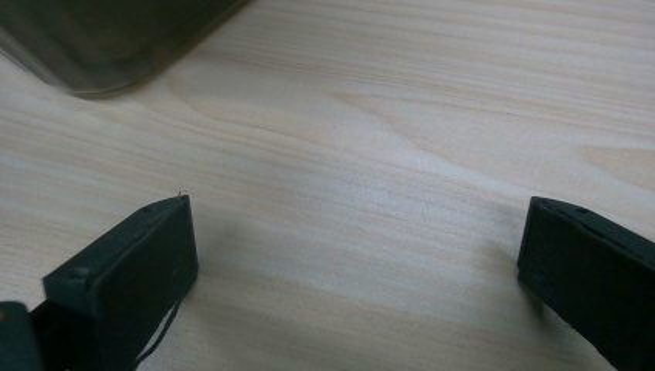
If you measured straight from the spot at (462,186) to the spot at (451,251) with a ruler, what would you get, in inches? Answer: 0.9 in
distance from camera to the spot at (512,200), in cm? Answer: 10.8 cm
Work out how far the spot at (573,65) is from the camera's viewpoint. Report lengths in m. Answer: 0.134 m
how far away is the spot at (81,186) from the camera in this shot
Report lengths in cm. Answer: 11.1 cm
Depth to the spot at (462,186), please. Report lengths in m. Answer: 0.111 m
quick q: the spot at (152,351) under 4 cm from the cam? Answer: no
